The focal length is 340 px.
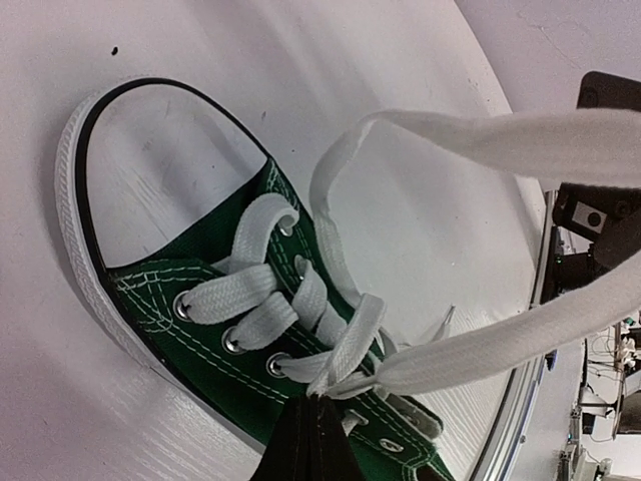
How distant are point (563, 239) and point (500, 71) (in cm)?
33.6

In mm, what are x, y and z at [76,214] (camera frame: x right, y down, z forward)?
(-67, -6, 82)

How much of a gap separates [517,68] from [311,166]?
0.506 meters

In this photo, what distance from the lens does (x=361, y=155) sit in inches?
8.33

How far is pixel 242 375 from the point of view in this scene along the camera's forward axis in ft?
0.324

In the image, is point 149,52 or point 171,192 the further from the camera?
point 149,52

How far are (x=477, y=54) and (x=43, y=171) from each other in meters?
0.547

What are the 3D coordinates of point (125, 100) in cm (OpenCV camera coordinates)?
(-5.5, -4.0, 8.6)

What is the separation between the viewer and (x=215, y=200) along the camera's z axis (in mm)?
101

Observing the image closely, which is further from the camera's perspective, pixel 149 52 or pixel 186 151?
pixel 149 52

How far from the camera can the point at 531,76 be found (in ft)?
1.487

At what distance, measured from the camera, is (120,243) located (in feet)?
0.274

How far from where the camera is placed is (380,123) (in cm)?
23.1

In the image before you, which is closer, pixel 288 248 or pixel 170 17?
pixel 288 248

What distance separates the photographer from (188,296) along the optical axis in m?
0.088

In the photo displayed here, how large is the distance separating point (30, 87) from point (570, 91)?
0.667m

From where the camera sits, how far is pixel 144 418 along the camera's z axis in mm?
111

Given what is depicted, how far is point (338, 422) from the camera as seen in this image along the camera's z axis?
7.6 centimetres

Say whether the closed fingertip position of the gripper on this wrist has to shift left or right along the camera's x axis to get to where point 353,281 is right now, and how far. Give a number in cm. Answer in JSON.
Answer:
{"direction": "right", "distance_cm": 2.2}

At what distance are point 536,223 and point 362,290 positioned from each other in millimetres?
445

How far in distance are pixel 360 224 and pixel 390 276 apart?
4.0 cm

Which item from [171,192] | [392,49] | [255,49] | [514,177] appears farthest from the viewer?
[514,177]

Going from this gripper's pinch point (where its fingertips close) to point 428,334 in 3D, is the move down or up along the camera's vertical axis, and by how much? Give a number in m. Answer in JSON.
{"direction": "down", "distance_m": 0.021}

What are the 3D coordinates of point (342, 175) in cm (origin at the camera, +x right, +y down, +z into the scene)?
(1.8, -3.4, 19.7)

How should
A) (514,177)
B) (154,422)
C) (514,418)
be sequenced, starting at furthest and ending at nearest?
1. (514,177)
2. (514,418)
3. (154,422)

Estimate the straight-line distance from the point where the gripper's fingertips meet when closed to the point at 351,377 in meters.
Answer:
0.015

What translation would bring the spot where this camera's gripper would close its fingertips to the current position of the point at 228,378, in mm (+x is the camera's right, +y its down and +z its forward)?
(-26, -7, 4)
